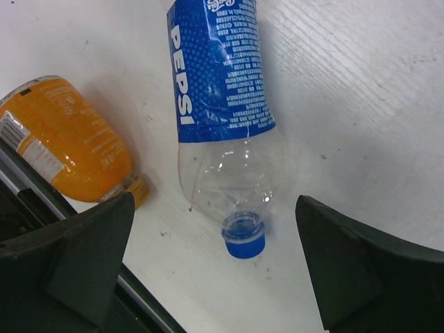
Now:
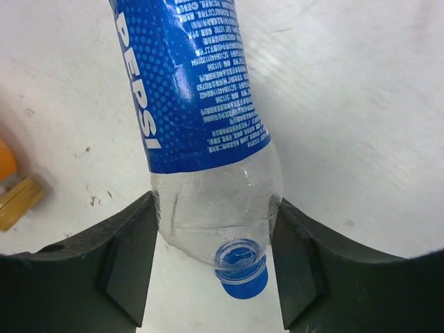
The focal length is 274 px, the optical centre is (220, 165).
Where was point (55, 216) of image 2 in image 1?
[155, 215]
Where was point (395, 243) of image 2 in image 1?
out of view
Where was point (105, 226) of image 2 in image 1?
on the gripper
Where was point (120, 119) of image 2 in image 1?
hidden
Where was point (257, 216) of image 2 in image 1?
moved
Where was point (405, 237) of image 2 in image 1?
out of view
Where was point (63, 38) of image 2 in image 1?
hidden
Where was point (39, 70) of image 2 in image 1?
[163, 82]
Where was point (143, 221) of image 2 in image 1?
on the gripper
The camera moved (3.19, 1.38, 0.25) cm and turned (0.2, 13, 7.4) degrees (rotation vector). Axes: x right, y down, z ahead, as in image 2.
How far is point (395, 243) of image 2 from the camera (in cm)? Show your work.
Match in image 1: out of view, so can't triangulate
Depth by eye: about 20.2 cm
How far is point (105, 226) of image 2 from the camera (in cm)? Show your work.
Match in image 1: it moves with the camera, so can't triangulate
Depth by eye: about 9.5 cm
